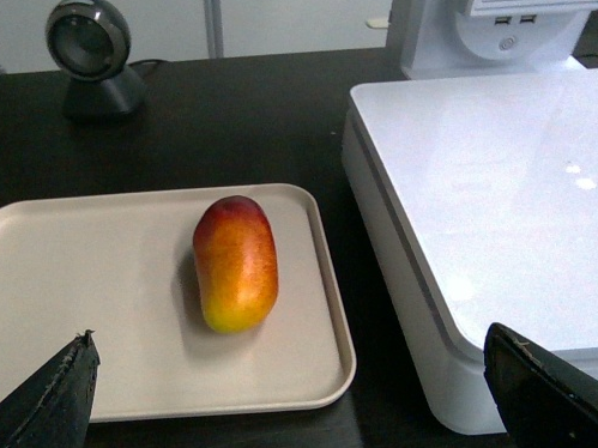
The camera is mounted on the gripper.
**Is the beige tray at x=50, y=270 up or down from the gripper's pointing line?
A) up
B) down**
B

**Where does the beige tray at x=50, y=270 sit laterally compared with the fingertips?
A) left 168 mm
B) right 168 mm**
A

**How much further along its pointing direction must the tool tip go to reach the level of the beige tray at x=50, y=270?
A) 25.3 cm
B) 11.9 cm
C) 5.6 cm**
A

